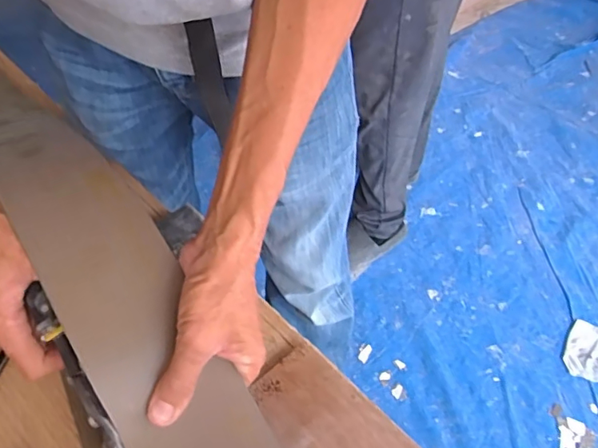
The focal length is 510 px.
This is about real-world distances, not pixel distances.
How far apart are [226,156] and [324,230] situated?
31.0 cm

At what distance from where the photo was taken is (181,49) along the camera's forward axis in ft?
1.448

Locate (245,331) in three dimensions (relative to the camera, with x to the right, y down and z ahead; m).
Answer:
(-0.035, 0.071, 0.335)

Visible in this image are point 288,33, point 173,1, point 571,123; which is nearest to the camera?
point 173,1

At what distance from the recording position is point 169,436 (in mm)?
324

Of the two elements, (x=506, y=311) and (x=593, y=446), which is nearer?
(x=593, y=446)

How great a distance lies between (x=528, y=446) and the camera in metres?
1.007

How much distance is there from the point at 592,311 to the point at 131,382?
1.211 m

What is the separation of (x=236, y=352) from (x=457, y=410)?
0.848m

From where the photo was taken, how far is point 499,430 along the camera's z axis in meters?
1.022

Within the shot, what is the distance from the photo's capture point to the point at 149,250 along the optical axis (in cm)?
36.3

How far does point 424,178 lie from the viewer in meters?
1.484

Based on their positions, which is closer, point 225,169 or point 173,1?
point 173,1

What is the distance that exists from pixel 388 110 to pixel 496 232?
546 mm

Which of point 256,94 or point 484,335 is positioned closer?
point 256,94

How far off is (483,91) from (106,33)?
1.586m

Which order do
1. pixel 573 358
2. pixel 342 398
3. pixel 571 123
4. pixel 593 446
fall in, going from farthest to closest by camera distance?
1. pixel 571 123
2. pixel 573 358
3. pixel 593 446
4. pixel 342 398

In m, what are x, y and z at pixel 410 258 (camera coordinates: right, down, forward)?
(0.288, 0.089, 1.302)

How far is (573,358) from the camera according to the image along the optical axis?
111.9 cm

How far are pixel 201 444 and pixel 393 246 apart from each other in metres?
1.003

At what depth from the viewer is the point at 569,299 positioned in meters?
1.227

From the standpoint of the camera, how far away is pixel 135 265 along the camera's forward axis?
0.356 meters

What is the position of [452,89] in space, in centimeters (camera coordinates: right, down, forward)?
(53.3, -47.0, 176.9)
